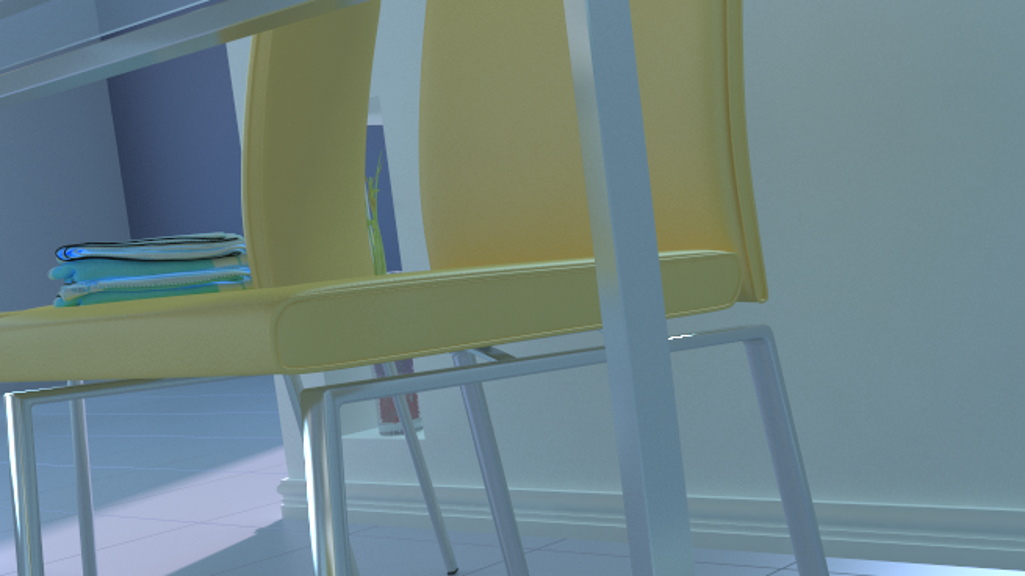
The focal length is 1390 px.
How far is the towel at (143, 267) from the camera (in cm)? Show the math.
Endpoints: (49, 273), (246, 259)
True size ~ 21.2 cm
Size in pixels = sqrt((246 - 49)**2 + (273 - 259)**2) = 197 px
Distance = focal length * true size / size in pixels = 1390 * 21.2 / 197 = 149.6 cm
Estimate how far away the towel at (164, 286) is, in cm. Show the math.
Endpoints: (59, 294), (250, 274)
True size ~ 20.5 cm
Size in pixels = sqrt((250 - 59)**2 + (294 - 274)**2) = 192 px
Distance = focal length * true size / size in pixels = 1390 * 20.5 / 192 = 148.4 cm
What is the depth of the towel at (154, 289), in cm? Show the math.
Endpoints: (58, 296), (249, 277)
True size ~ 20.8 cm
Size in pixels = sqrt((249 - 58)**2 + (296 - 277)**2) = 192 px
Distance = focal length * true size / size in pixels = 1390 * 20.8 / 192 = 150.6 cm
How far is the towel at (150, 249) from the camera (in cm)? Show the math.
Endpoints: (56, 255), (245, 243)
True size ~ 20.2 cm
Size in pixels = sqrt((245 - 56)**2 + (255 - 243)**2) = 189 px
Distance = focal length * true size / size in pixels = 1390 * 20.2 / 189 = 148.6 cm
